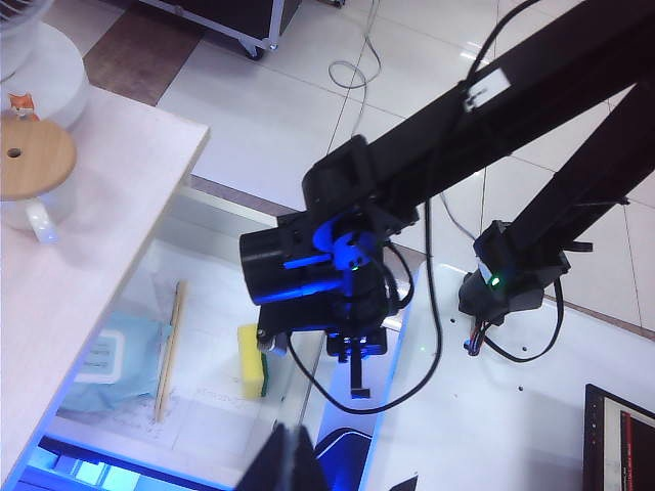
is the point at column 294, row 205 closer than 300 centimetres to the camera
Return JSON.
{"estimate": true}
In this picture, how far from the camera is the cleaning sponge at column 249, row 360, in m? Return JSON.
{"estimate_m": 0.548}
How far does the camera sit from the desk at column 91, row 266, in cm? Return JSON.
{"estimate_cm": 49.5}
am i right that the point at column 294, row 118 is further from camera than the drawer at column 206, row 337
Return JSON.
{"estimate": true}
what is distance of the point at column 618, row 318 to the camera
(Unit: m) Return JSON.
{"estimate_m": 1.570}
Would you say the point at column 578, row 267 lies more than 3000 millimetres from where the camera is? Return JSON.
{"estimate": false}
